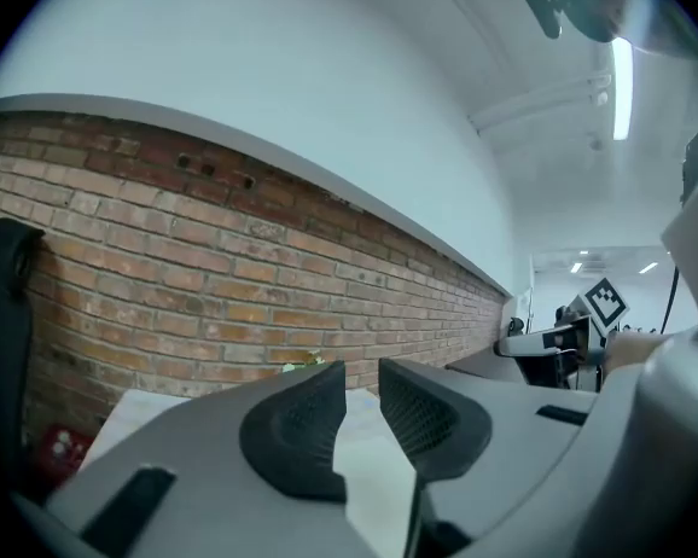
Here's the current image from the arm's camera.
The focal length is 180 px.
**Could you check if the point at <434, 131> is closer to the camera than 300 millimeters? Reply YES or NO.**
NO.

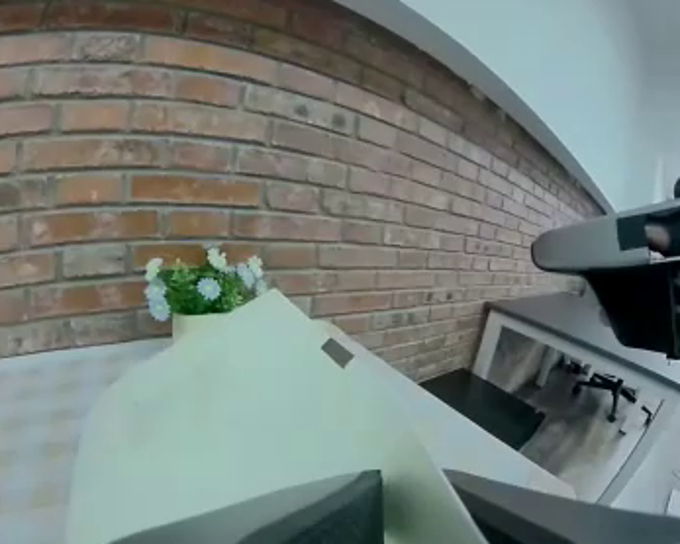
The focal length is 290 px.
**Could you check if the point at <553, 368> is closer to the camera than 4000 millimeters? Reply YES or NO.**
YES.

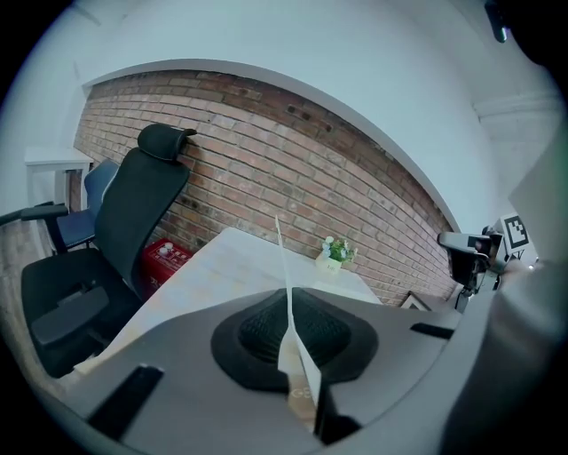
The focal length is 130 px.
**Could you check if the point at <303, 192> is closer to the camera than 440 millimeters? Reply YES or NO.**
NO.

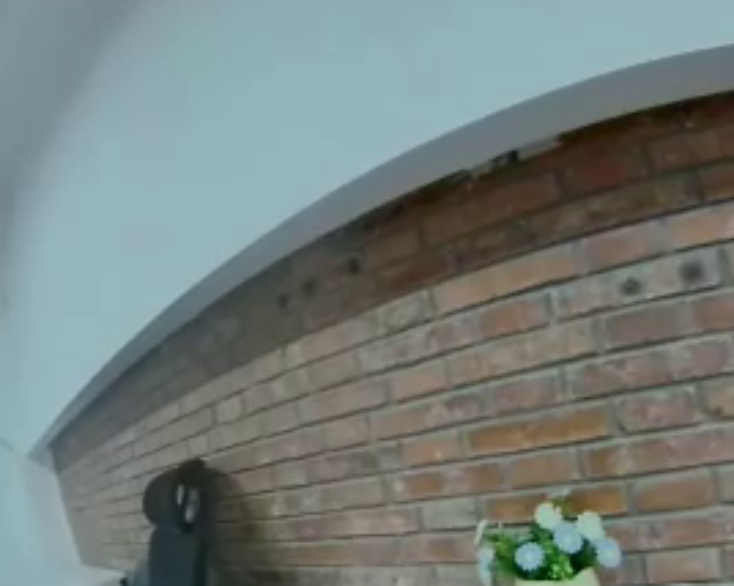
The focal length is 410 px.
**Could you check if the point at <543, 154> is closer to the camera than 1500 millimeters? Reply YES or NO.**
YES.

